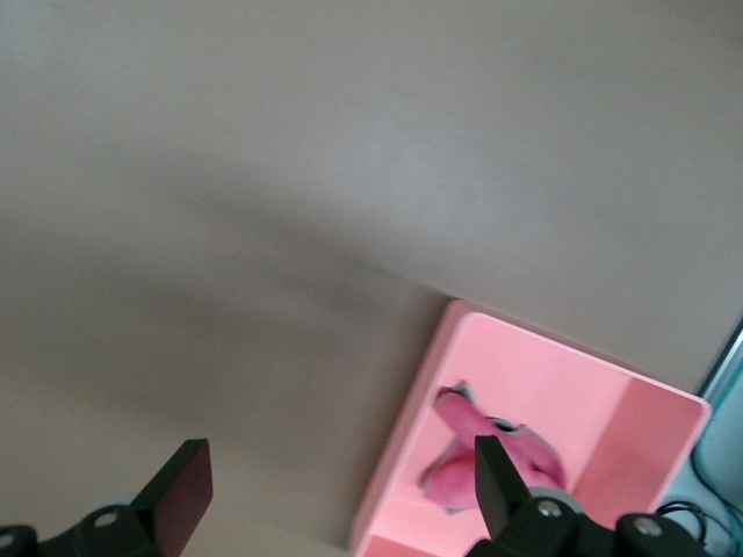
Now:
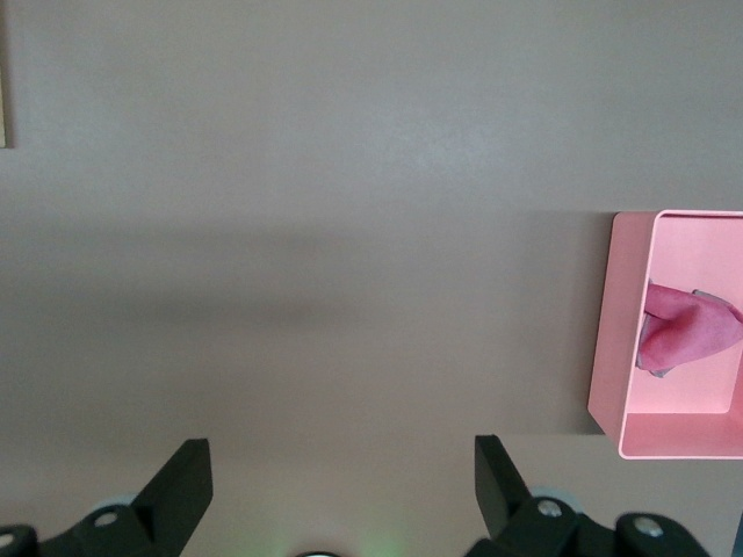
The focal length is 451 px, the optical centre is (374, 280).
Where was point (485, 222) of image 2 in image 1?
[291, 250]
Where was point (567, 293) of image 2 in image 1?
[367, 372]
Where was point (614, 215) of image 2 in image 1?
[450, 299]
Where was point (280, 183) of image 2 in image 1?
[50, 111]
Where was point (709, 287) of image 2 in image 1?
[544, 431]
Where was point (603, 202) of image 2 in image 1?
[443, 279]
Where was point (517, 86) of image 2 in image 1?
[376, 99]
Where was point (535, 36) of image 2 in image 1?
[416, 46]
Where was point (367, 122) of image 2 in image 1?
[179, 75]
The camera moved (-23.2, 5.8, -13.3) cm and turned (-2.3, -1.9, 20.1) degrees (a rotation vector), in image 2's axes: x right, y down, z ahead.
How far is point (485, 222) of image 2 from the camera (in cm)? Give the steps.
In image 1: (291, 250)
Lens distortion: small
With the camera's turn undone = (291, 250) rotated by (2.3, 1.9, -20.1) degrees = (298, 260)
Parallax in x = 298 - 485 = -187 px
Pixels from centre = 298 - 374 = -76 px
Depth = (focal length * move right - pixels from centre * move ahead) / parallax = (451 * (-23.2) - (-76) * (-13.3)) / (-187) = (-10463.2 - 1010.8) / (-187) = -11474 / (-187) = 61.4 cm
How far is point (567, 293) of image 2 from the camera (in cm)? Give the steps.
In image 1: (367, 372)
Lens distortion: small
With the camera's turn undone = (367, 372) rotated by (2.3, 1.9, -20.1) degrees = (410, 348)
Parallax in x = 410 - 567 = -157 px
Pixels from centre = 410 - 374 = 36 px
Depth = (focal length * move right - pixels from centre * move ahead) / parallax = (451 * (-23.2) - 36 * (-13.3)) / (-157) = (-10463.2 - (-478.8)) / (-157) = -9984.4 / (-157) = 63.6 cm
